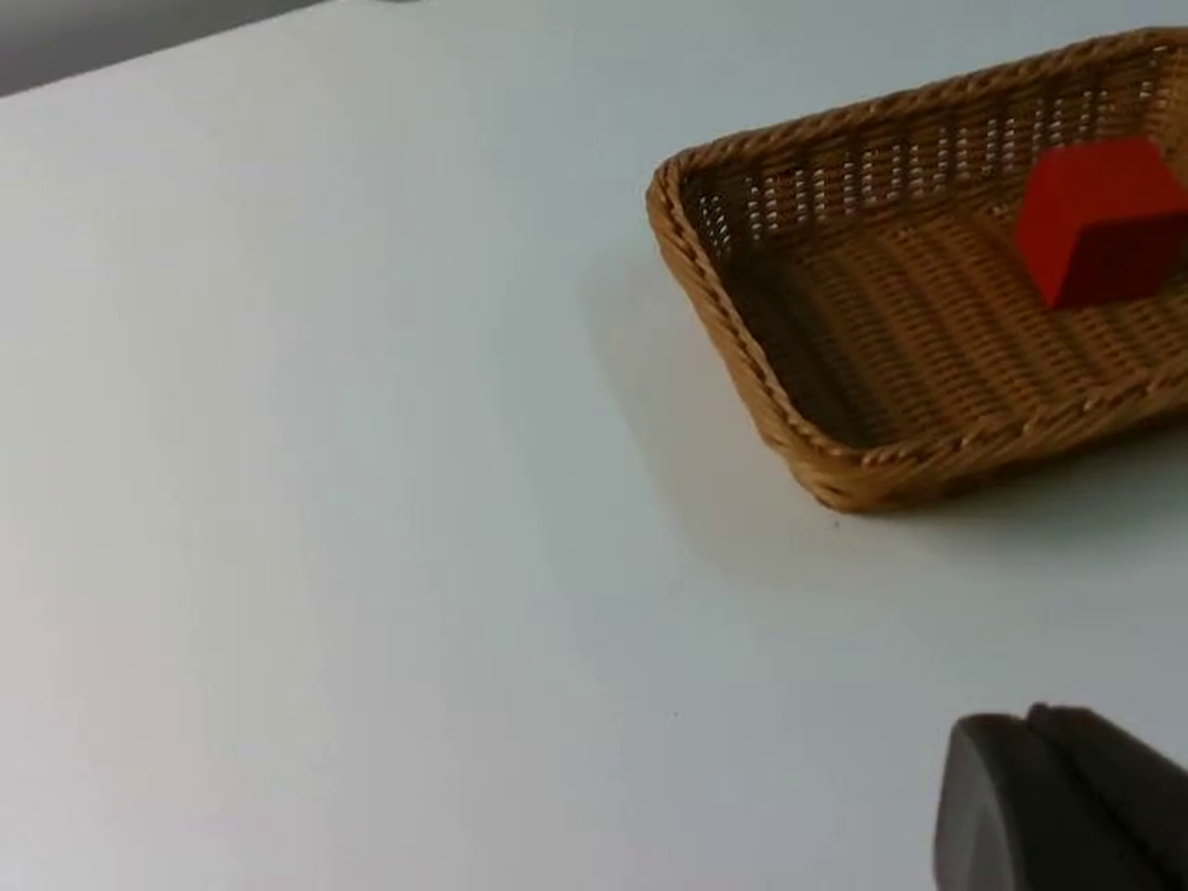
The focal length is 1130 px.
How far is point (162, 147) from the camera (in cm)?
64.4
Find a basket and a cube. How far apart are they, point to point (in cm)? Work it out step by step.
Basket: pixel (706, 279), depth ≈ 47.6 cm
Cube: pixel (1099, 221), depth ≈ 48.3 cm
Gap across the image ≈ 16.7 cm
Depth gap = 48.3 - 47.6 = 0.7 cm
Distance = sqrt(gap across the image^2 + depth gap^2) = sqrt(16.7^2 + 0.7^2) = 16.7 cm
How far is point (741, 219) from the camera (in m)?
0.54
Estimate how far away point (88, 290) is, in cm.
57.5
